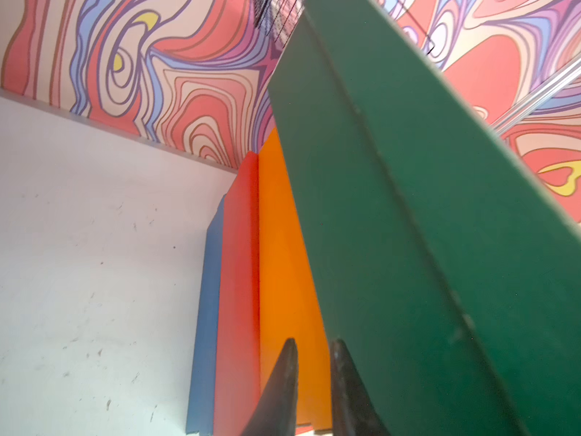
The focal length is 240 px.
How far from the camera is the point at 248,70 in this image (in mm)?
540

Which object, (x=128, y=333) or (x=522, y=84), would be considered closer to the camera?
(x=128, y=333)

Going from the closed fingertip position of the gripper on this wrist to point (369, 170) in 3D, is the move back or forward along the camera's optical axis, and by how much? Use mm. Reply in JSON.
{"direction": "forward", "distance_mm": 19}

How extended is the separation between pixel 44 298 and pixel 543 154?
1.084 m

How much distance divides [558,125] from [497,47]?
266mm

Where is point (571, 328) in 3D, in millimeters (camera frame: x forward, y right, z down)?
(53, 68, 25)

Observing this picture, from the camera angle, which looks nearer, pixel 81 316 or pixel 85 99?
pixel 81 316

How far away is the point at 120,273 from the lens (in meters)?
0.431

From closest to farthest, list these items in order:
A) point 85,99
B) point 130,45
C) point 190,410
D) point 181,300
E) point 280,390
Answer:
point 280,390 < point 190,410 < point 181,300 < point 130,45 < point 85,99

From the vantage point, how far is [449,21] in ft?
1.642

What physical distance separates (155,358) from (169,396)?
0.177ft

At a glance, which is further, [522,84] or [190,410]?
[522,84]

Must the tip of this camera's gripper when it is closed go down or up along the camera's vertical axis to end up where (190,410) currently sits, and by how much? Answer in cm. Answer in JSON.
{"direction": "down", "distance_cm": 21.0}

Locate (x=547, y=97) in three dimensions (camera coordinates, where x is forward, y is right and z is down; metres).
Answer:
(0.609, 0.714, -0.314)

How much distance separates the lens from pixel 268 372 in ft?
0.712

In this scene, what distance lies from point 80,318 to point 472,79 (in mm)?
941

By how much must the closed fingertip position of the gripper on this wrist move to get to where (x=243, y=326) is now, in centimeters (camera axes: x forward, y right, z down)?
(17.7, -5.9, 6.1)

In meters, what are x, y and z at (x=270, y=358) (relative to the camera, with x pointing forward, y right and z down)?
(0.220, -0.016, 0.116)

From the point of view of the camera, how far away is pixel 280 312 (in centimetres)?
22.5

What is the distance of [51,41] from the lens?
46.8cm

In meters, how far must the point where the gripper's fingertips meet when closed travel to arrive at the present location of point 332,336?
0.035

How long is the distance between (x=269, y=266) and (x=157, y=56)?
19.02 inches

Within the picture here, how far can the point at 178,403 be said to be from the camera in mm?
378

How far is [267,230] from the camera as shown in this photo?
0.961 feet

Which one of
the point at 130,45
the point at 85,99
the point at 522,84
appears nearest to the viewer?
the point at 130,45

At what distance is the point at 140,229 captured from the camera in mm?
486

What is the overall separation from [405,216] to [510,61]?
0.798 m
